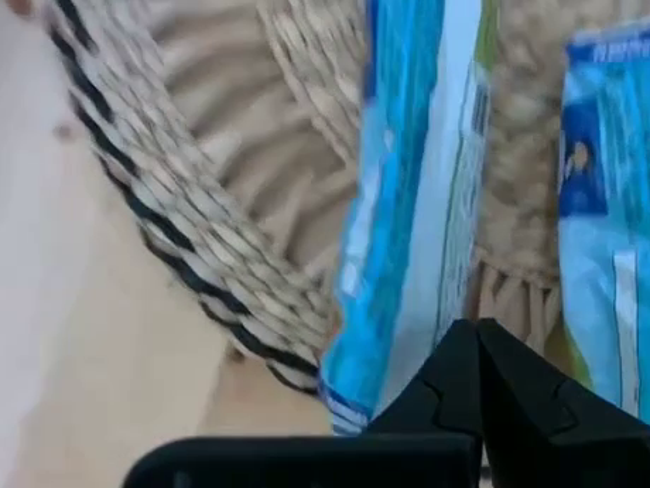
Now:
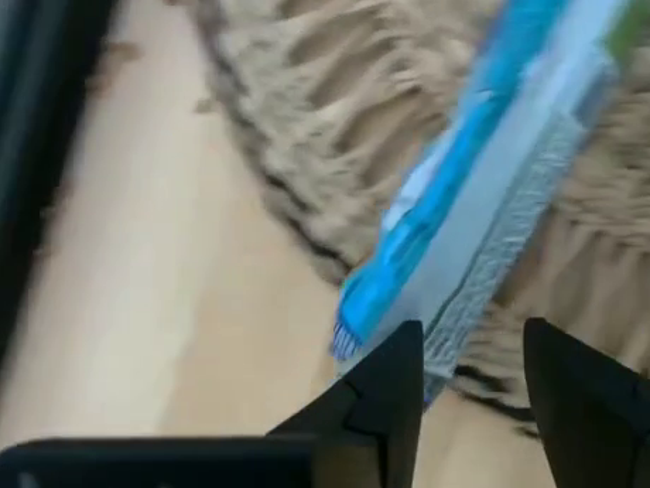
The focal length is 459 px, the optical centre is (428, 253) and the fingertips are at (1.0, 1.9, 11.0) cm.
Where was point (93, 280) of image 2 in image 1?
out of view
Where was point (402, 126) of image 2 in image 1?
[289, 163]
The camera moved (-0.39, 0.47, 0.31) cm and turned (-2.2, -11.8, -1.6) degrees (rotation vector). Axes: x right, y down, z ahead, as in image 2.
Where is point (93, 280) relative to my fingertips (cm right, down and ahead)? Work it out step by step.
Match in image 1: out of view, so can't triangulate
Depth ~ 16.0 cm
Right of the camera = (x - centre x) * depth / focal length = (93 - 428) * 16.0 / 459 = -11.7 cm
Down from the camera = (y - centre y) * depth / focal length = (280 - 253) * 16.0 / 459 = 0.9 cm
From the fingertips = (right, down, depth) - fingertips = (-11.7, 0.9, 16.0) - (1.0, 1.9, 11.0) = (-12.7, -1.0, 5.0) cm
Would closing now pinch that exact spot? no
